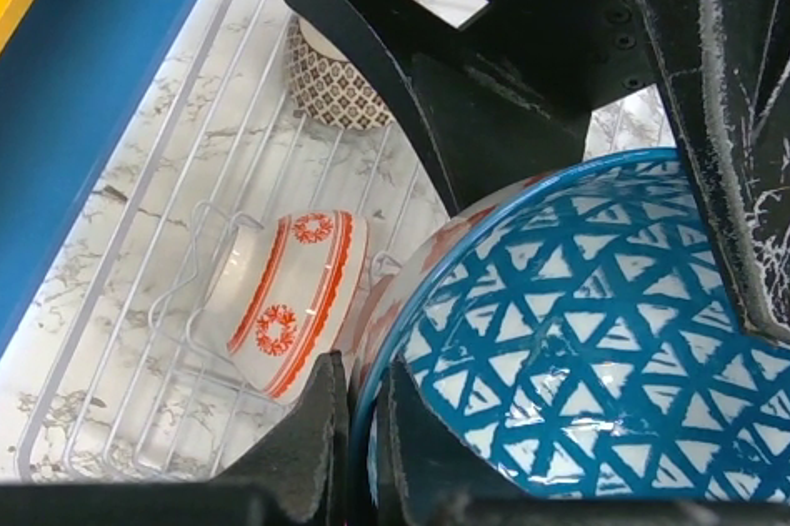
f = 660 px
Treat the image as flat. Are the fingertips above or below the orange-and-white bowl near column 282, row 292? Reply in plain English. In the image, the fingertips are below the orange-and-white bowl near column 282, row 292.
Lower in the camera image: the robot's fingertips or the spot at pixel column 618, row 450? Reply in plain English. The spot at pixel column 618, row 450 is lower in the camera image.
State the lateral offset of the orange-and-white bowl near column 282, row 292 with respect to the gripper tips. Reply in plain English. It comes to 1.7 inches to the left.
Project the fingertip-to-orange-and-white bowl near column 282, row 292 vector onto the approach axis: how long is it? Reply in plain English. About 4.6 inches along the axis.
